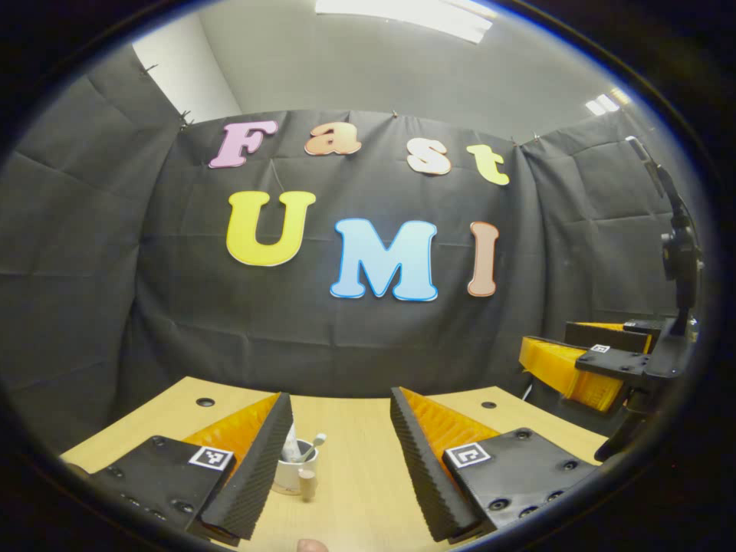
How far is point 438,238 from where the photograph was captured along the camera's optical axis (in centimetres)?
105.2

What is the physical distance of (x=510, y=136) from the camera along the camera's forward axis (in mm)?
1458

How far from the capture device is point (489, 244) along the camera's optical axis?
1.08 m

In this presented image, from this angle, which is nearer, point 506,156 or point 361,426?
point 361,426

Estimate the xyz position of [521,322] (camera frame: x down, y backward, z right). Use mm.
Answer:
(257, -1063, 798)

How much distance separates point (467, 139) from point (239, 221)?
1.39 m

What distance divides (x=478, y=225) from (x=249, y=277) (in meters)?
1.07

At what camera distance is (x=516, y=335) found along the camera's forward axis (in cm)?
105.0

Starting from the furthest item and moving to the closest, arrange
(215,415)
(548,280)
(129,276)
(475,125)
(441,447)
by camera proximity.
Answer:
1. (475,125)
2. (548,280)
3. (129,276)
4. (215,415)
5. (441,447)

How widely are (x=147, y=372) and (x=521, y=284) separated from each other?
1.93m

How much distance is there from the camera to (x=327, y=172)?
1019mm

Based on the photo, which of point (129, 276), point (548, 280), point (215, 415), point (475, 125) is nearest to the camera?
point (215, 415)

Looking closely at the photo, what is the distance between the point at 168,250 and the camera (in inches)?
32.96

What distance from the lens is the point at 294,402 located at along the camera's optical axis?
71.5cm

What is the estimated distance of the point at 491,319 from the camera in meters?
1.04

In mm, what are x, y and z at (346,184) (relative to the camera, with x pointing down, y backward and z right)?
(-466, -1025, -89)

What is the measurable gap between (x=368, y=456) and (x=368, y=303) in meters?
0.64

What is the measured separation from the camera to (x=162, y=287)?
810 millimetres

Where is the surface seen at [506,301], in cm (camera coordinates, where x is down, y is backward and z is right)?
(13.5, -106.1, 68.2)

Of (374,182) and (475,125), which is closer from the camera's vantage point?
(374,182)

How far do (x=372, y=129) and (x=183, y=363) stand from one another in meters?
1.61

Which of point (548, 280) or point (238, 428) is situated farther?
point (548, 280)

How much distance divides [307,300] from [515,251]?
1067 mm
